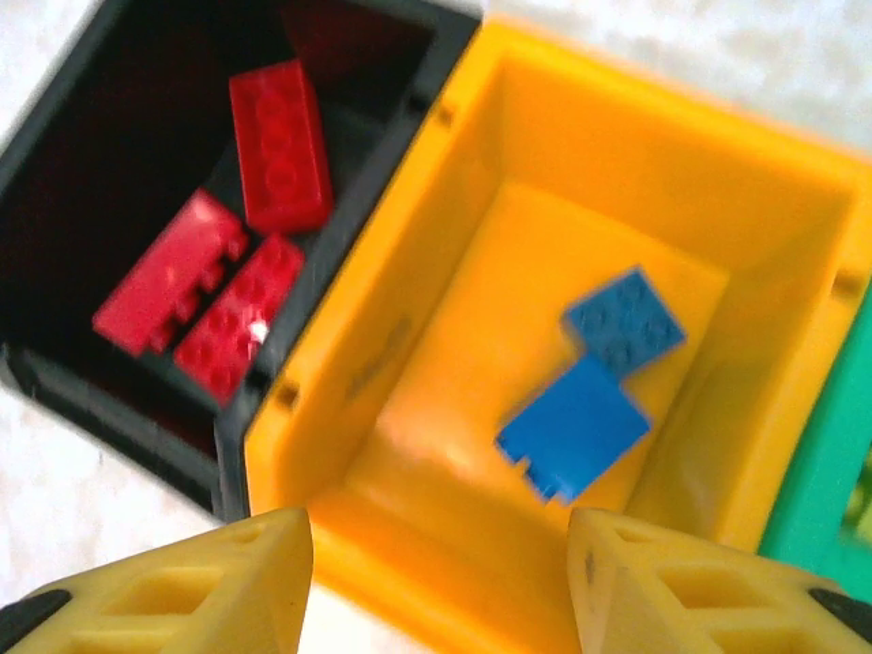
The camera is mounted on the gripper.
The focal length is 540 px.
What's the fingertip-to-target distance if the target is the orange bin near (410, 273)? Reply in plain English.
Measured at the fingertips, my distance to the orange bin near (410, 273) is 9.1 cm.
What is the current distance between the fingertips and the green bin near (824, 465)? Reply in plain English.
Distance from the claw tips to the green bin near (824, 465) is estimated at 9.3 cm.
